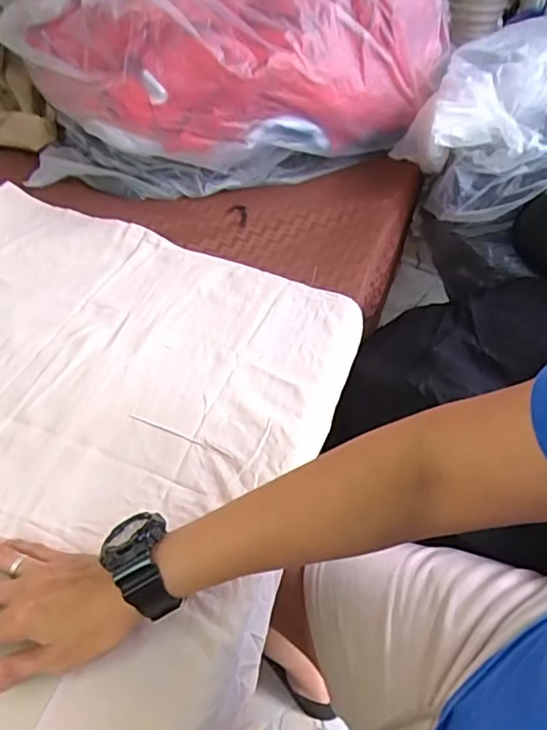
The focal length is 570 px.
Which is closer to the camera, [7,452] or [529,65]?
[7,452]

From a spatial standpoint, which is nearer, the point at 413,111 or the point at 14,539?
the point at 14,539

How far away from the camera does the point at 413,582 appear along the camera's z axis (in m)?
0.541

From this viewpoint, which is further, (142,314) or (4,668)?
(142,314)

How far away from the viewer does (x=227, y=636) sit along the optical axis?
43.7 centimetres

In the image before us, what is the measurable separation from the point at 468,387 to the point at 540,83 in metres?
0.408

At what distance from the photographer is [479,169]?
69.6 centimetres

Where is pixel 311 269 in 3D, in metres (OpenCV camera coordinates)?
(0.046, -0.116, 0.698)

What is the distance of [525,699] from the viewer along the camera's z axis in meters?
0.283

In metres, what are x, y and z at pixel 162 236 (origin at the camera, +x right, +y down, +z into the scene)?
(-0.138, -0.161, 0.715)

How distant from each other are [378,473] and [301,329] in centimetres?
29.2

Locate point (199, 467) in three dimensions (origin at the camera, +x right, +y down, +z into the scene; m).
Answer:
(-0.067, 0.094, 0.524)

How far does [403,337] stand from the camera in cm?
69.2

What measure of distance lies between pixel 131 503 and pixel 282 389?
0.182 meters

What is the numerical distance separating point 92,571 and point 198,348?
0.264m

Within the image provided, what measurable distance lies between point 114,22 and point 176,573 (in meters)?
0.566

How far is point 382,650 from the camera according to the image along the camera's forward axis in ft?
1.677

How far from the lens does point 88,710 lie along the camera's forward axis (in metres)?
0.402

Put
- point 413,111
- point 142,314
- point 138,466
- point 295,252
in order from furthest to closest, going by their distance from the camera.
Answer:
point 413,111 > point 295,252 > point 142,314 > point 138,466

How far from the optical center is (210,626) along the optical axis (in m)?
0.440

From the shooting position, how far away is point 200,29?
2.032 ft

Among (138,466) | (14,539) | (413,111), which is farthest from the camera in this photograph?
(413,111)

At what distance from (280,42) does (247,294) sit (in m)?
0.281
